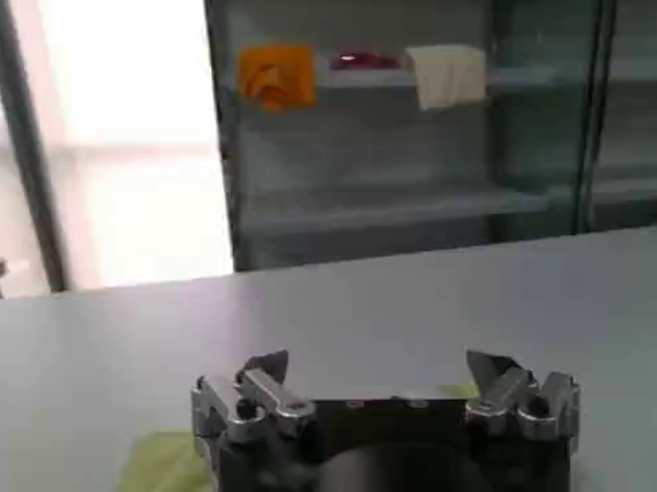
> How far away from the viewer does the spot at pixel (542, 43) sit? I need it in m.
The camera is 1.291 m from the spot at pixel (542, 43).
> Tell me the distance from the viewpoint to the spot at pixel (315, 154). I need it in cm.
Roughly 150.6 cm from the viewpoint.
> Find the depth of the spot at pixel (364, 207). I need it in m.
It's 1.265 m away.
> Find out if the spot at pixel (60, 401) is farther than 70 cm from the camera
no
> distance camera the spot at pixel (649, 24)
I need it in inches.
The camera is 61.0 in from the spot at pixel (649, 24).
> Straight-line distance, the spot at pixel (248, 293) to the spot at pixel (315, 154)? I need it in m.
Approximately 1.019 m.
